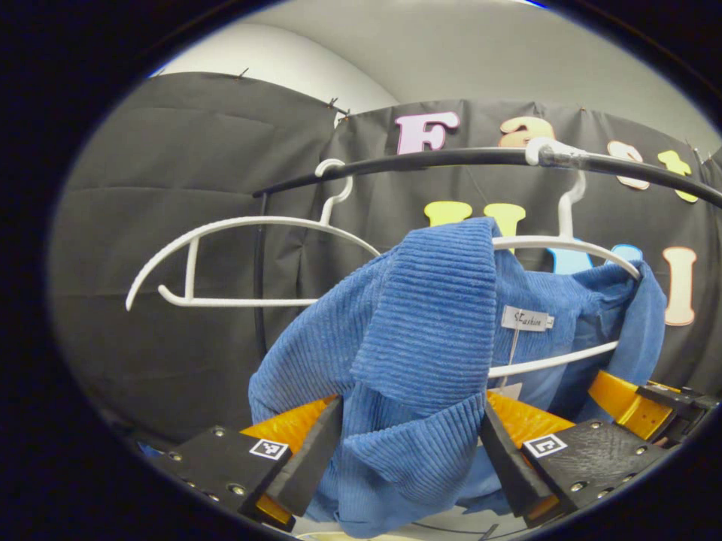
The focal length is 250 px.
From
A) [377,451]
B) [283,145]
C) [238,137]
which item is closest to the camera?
[377,451]

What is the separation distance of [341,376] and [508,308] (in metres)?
0.108

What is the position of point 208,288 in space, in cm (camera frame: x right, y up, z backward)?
(-56.3, -7.1, -74.7)

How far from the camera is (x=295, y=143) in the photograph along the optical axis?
962mm

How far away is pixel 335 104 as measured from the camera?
109.2cm

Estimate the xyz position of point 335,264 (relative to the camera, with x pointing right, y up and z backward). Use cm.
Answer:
(-10.1, 2.8, -92.4)

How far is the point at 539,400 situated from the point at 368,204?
0.896 m

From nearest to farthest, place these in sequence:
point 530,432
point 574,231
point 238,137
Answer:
point 530,432, point 574,231, point 238,137

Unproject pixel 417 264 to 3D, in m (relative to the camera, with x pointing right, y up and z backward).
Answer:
(0.025, 0.003, -0.105)

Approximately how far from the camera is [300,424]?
91 mm

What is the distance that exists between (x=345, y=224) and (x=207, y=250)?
0.544 meters

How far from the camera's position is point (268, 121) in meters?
0.852

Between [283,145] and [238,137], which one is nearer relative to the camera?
[238,137]

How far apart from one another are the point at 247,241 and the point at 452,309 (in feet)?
2.970

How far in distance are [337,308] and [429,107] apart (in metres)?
1.169

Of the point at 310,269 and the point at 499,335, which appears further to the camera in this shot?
the point at 310,269

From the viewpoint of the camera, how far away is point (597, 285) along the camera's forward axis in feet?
0.469

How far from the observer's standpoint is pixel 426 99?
7.172 ft

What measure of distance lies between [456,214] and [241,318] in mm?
906

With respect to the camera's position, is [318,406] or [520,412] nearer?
[520,412]

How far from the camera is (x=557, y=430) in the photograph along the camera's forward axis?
0.051m

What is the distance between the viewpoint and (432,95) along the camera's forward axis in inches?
81.03

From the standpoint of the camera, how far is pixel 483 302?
0.299 feet
